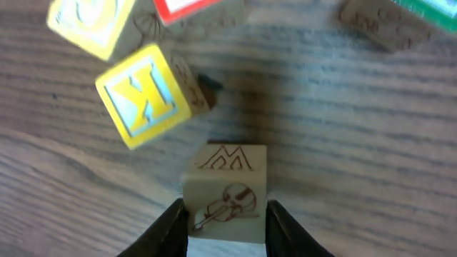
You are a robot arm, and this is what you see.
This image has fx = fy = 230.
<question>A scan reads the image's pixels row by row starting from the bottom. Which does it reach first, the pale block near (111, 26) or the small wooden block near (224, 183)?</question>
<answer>the small wooden block</answer>
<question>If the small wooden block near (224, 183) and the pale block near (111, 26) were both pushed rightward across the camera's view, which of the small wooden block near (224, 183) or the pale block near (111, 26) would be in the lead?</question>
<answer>the small wooden block</answer>
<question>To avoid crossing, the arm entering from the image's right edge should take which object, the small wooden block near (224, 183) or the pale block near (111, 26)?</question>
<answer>the small wooden block</answer>
